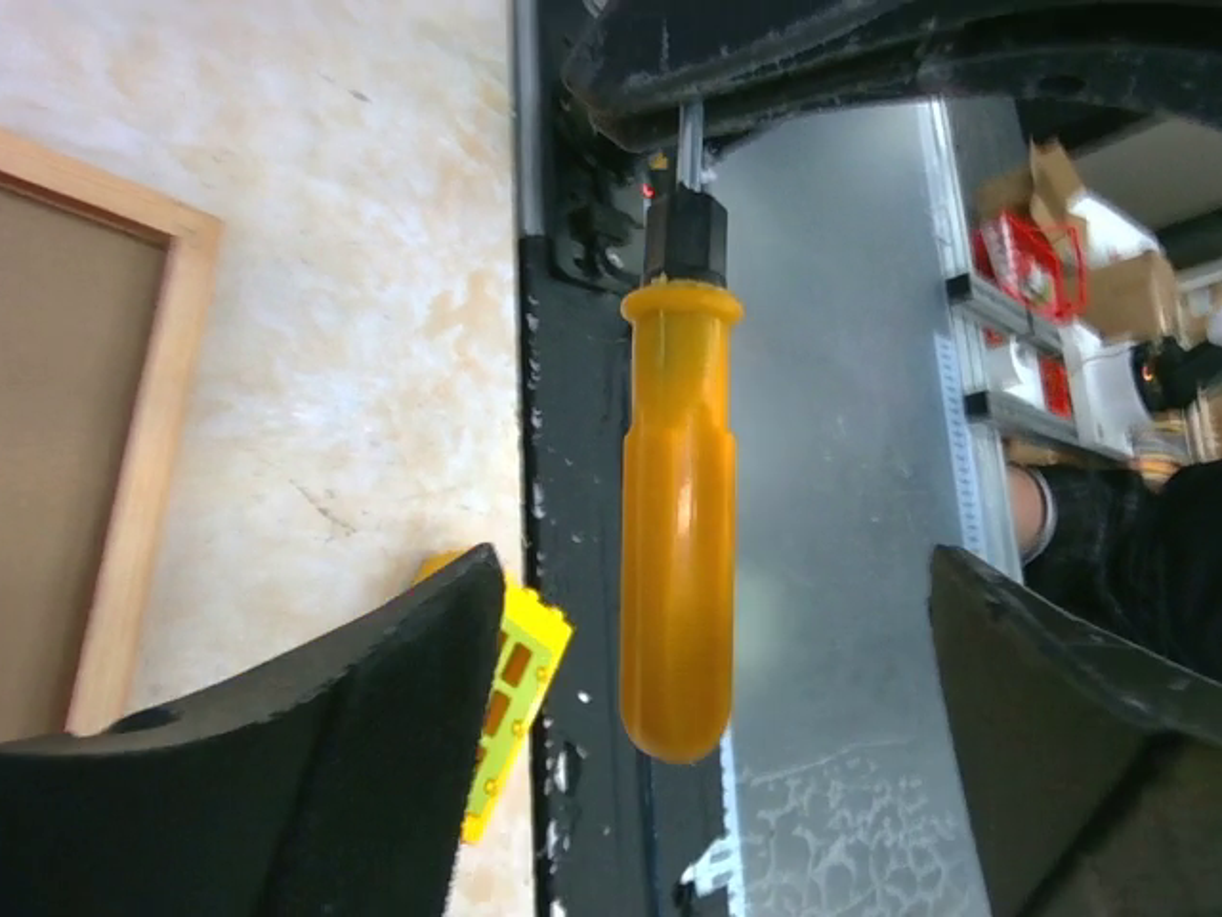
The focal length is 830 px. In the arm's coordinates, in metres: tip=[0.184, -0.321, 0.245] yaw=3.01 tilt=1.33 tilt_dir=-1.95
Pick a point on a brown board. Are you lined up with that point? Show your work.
Brown board: at (39, 310)
Where the gripper would land if it went straight down: (281, 665)
Gap right in the picture ≈ -0.098 m
Gap up in the picture ≈ 0.104 m
Picture right, in the arm's axes = (cos(yaw), sin(yaw)) = (cos(3.01), sin(3.01)) = (-0.991, 0.131)
Picture up, in the arm's axes = (-sin(yaw), cos(yaw)) = (-0.131, -0.991)
Move = gap right × picture right + gap up × picture up = -0.098 × (-0.991, 0.131) + 0.104 × (-0.131, -0.991) = (0.083, -0.116) m
Target = tip + move = (0.184, -0.321) + (0.083, -0.116) = (0.267, -0.437) m
Distance to move = √(0.083² + (-0.116)²) = 0.143 m
Lined up (within 0.02 m)? 0.143 ≥ 0.02, so no
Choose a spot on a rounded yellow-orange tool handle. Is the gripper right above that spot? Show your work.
Rounded yellow-orange tool handle: at (684, 314)
Where the gripper would land if it went straight down: (281, 665)
Gap right in the picture ≈ -0.030 m, after correcting for the viewing angle (in raw pixels, the point is right of the landing spot)
Gap up in the picture ≈ 0.030 m
Picture right, in the arm's axes = (cos(yaw), sin(yaw)) = (cos(3.01), sin(3.01)) = (-0.991, 0.131)
Picture up, in the arm's axes = (-sin(yaw), cos(yaw)) = (-0.131, -0.991)
Move = gap right × picture right + gap up × picture up = -0.030 × (-0.991, 0.131) + 0.030 × (-0.131, -0.991) = (0.026, -0.034) m
Target = tip + move = (0.184, -0.321) + (0.026, -0.034) = (0.210, -0.355) m
Distance to move = √(0.026² + (-0.034)²) = 0.043 m
Lined up (within 0.02 m)? 0.043 ≥ 0.02, so no
